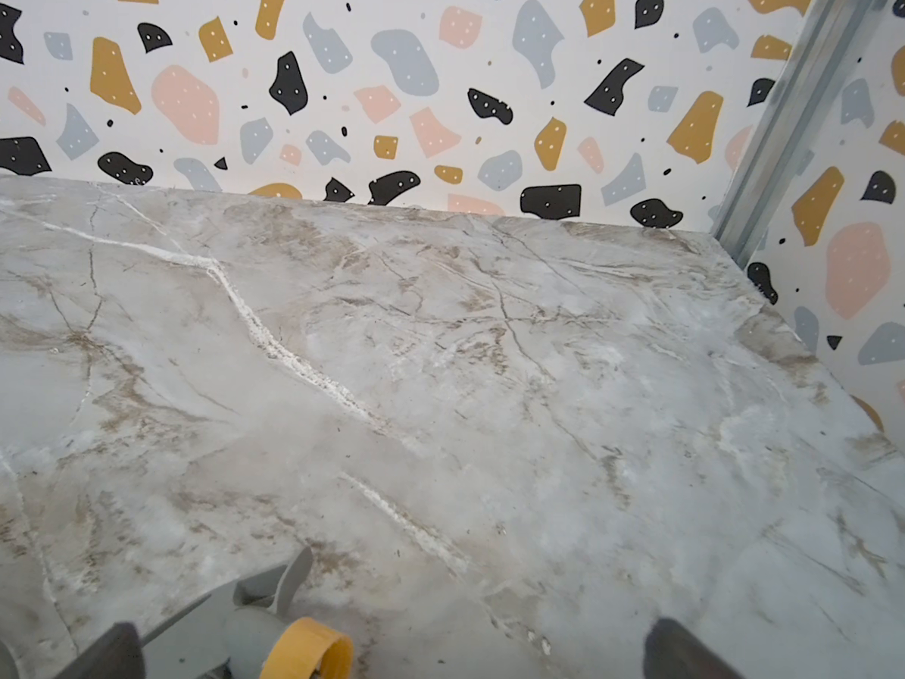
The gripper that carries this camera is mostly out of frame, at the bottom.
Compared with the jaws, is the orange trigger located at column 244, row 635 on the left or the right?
left
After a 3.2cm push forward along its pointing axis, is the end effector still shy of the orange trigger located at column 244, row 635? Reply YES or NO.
YES
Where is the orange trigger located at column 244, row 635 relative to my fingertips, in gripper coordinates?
4.9cm left; 6.0cm down; 4.6cm forward
